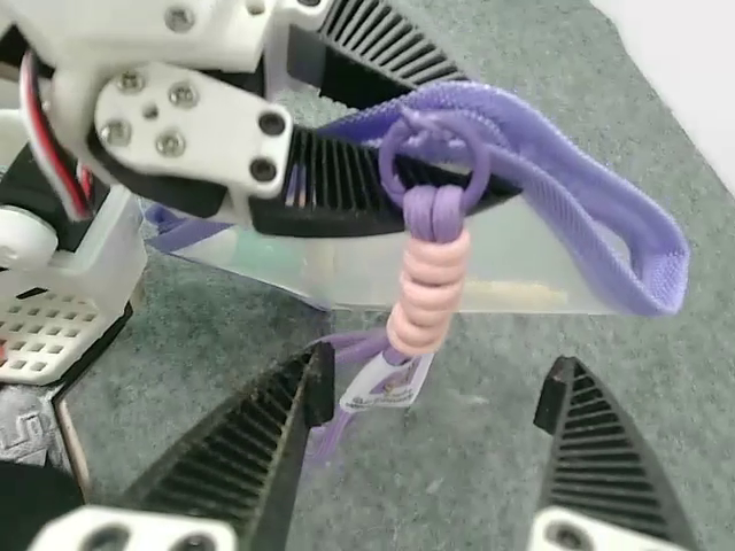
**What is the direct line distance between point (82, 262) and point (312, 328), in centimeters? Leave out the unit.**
14.0

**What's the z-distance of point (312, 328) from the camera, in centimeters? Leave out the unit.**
32.6

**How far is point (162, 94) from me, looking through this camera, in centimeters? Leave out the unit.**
11.3

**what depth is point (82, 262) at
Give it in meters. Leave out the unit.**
0.222

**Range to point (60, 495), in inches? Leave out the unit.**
9.9

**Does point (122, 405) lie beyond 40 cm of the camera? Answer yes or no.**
No

